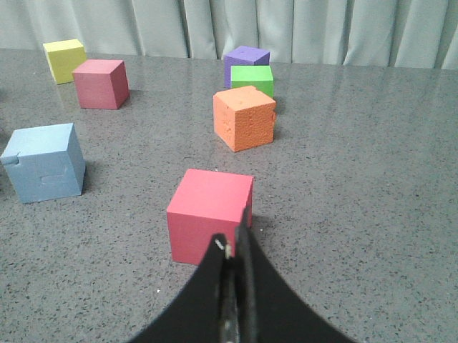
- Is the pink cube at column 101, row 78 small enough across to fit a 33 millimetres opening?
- No
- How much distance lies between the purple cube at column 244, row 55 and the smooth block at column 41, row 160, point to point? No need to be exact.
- 372 millimetres
